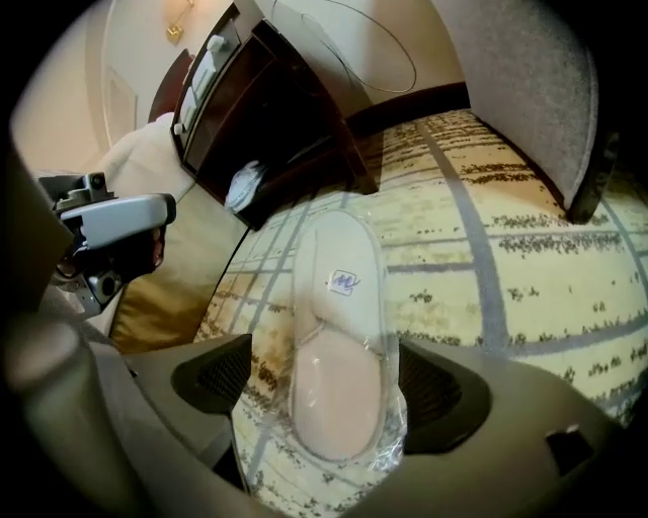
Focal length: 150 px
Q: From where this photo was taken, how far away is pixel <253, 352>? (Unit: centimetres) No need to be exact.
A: 24cm
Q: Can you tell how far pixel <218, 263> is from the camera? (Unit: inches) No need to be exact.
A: 20in
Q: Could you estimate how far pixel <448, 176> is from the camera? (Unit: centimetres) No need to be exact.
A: 21cm
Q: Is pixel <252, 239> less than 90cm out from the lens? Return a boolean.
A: true
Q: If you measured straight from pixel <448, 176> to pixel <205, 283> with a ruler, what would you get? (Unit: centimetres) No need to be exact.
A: 74cm
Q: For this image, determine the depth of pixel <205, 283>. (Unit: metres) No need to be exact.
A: 0.47m
